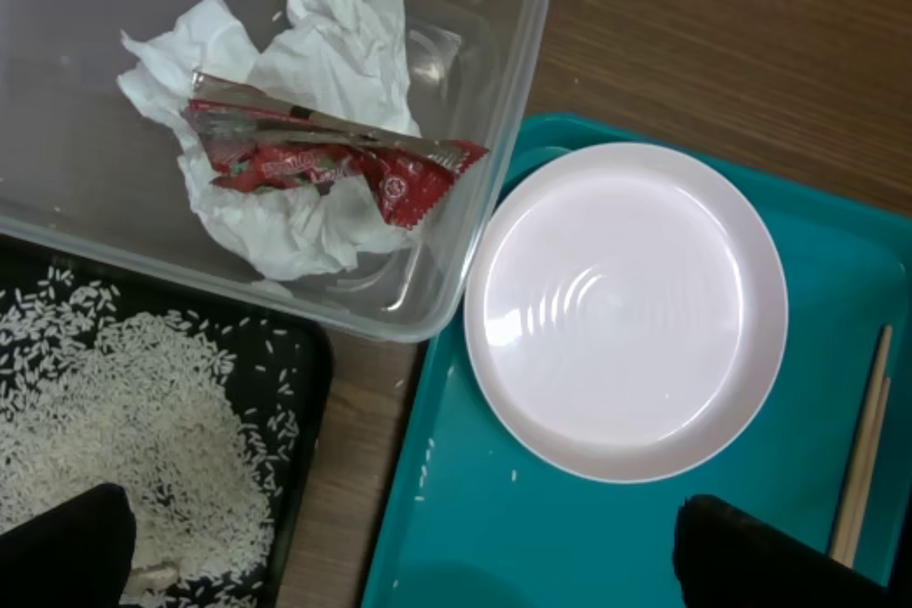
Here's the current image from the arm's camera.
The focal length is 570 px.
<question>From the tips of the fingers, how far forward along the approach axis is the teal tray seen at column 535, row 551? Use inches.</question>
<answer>About 6.4in along the axis.</answer>
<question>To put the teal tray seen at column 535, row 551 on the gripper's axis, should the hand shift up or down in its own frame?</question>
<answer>Shift down.</answer>
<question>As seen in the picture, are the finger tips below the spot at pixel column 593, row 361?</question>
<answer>Yes.</answer>
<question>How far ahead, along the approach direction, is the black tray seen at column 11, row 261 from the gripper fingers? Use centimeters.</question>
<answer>The black tray seen at column 11, row 261: 20.6cm.</answer>
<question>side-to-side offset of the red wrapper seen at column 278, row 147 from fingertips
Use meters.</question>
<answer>Close to 0.057m left.</answer>
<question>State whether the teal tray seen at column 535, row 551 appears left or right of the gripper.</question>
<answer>From what I can see, right.</answer>
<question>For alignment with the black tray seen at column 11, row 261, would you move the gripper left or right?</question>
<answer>Left, that's it.</answer>
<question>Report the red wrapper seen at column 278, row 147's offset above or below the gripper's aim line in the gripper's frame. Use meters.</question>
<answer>It's 0.028m up in the gripper's frame.</answer>
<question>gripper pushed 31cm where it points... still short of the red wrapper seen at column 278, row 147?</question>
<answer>No</answer>
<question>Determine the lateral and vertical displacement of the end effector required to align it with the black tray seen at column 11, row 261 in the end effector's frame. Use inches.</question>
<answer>Shift 8.1in left and 1.2in down.</answer>
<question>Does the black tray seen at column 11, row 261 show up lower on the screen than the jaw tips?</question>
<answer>No.</answer>
